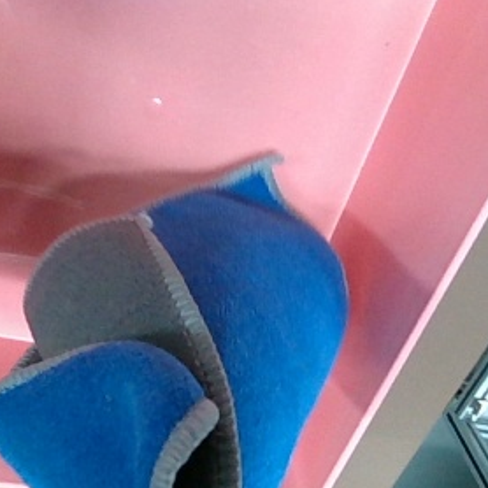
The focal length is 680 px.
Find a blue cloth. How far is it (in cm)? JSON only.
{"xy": [186, 318], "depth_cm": 17.5}
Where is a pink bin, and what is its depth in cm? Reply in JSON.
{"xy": [11, 69], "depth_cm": 30.0}
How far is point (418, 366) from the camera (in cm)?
43.3
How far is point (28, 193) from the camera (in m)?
0.335
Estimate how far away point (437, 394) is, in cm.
44.9
